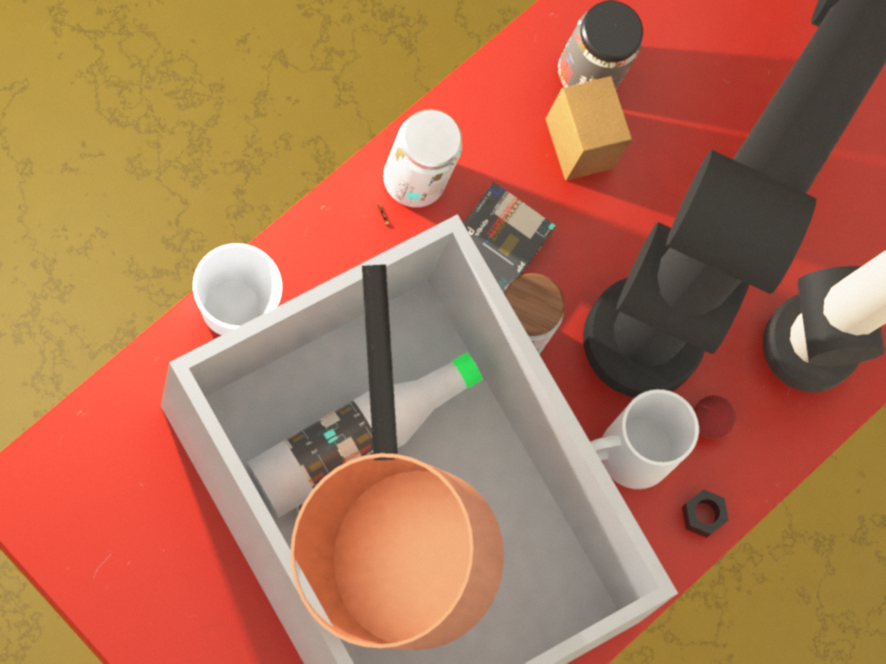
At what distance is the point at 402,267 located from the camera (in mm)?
2644

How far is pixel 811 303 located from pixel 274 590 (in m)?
0.57

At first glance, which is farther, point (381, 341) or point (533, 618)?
point (533, 618)

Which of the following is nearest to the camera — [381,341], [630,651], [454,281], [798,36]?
[381,341]

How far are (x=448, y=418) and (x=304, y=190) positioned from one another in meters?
0.92

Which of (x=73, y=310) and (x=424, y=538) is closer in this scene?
(x=424, y=538)

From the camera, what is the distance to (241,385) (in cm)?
272.1

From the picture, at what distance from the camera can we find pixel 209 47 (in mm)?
3634

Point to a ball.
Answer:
(715, 417)

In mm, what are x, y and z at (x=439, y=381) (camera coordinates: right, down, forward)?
(-3, 47, 2673)

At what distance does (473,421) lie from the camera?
2.74m

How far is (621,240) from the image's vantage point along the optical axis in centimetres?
281.6

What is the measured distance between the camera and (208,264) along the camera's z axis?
268.4 centimetres

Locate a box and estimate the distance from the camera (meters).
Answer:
[506, 233], 2.772 meters

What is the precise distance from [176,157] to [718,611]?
88.6 cm

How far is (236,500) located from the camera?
257.1cm

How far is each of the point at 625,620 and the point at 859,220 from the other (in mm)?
547

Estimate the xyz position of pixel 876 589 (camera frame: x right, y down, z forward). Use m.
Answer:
(0.543, 0.323, 3.576)

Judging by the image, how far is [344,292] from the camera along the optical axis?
2607mm
